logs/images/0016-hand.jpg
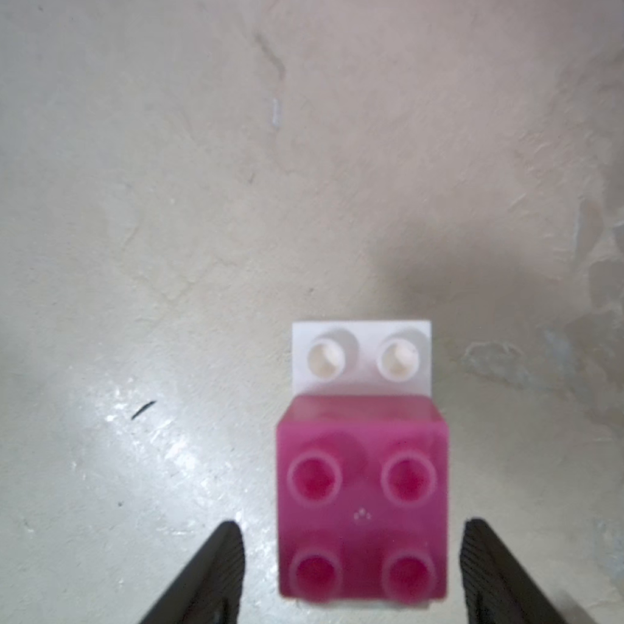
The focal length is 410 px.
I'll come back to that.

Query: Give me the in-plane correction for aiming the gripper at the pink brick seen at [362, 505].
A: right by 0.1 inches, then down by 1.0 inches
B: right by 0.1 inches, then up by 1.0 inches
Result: B: right by 0.1 inches, then up by 1.0 inches
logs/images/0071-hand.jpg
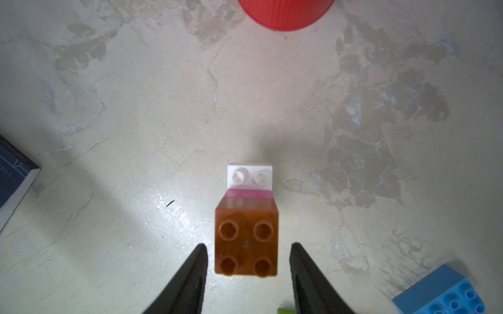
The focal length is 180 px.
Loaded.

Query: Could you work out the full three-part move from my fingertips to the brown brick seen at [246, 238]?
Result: left by 0.1 inches, then up by 0.6 inches, then back by 0.1 inches
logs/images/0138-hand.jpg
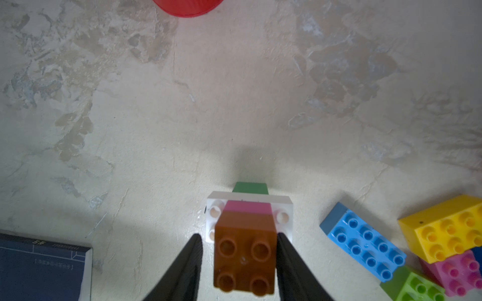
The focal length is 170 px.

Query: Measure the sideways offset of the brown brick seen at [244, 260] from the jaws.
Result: right by 0.1 inches
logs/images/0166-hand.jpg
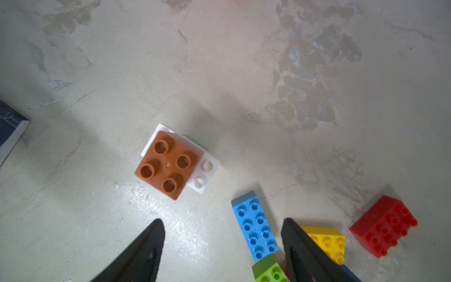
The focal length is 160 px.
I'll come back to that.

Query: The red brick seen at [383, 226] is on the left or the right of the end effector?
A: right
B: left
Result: A: right
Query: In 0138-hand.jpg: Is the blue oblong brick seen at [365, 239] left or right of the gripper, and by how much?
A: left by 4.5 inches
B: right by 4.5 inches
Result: B: right by 4.5 inches
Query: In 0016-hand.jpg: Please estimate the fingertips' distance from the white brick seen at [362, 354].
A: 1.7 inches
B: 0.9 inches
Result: A: 1.7 inches
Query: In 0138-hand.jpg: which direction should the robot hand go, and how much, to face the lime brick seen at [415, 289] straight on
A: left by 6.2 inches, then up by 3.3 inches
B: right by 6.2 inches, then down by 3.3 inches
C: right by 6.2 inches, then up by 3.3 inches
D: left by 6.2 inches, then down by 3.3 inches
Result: B: right by 6.2 inches, then down by 3.3 inches
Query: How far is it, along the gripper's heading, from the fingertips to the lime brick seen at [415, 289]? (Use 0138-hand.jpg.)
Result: 0.8 inches
